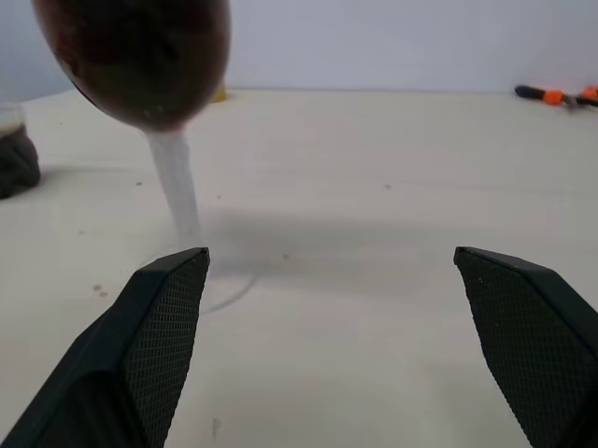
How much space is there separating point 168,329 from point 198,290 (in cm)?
2.4

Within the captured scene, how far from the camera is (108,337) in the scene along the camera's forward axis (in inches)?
2.35

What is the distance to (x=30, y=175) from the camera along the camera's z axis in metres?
0.34

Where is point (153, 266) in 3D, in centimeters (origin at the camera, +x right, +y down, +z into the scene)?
(-3.0, 0.9, 7.9)

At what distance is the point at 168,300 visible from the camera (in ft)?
0.24

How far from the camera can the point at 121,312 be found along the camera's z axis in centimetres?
6.4

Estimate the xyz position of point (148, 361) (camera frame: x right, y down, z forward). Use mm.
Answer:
(-25, 24, 63)

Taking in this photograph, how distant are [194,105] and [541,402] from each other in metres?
0.13

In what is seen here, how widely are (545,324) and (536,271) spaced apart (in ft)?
0.04

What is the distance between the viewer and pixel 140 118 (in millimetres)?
126

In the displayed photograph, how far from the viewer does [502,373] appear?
8.1 centimetres

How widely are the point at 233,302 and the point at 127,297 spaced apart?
0.14m

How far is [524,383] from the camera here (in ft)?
0.24

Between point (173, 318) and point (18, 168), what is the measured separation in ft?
1.12

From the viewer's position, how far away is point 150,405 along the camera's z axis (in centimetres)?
6.4

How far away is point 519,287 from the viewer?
0.07 metres

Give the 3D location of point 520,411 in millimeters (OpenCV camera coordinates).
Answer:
(46, 39, 75)
